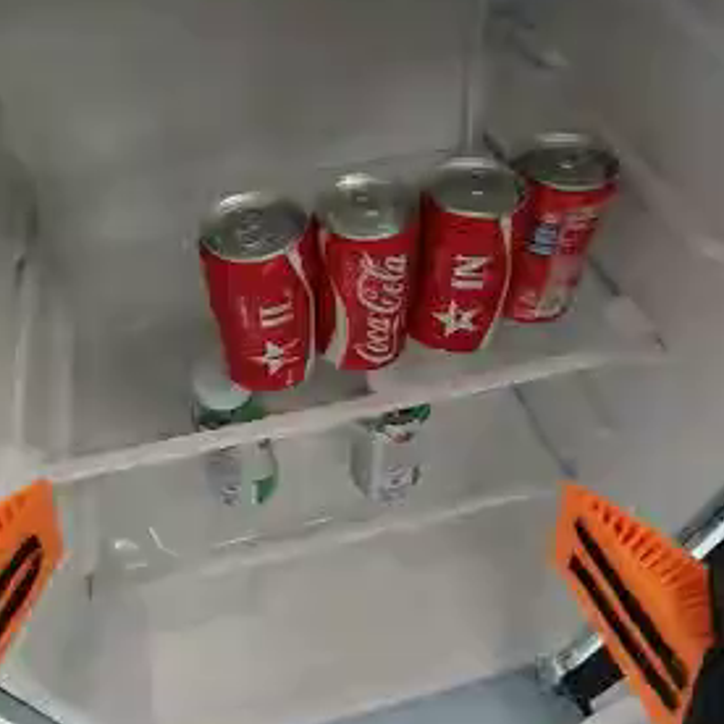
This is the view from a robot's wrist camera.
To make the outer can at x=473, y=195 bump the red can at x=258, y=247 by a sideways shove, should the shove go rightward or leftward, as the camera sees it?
leftward
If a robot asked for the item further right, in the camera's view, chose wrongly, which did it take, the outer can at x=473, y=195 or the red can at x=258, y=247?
the red can
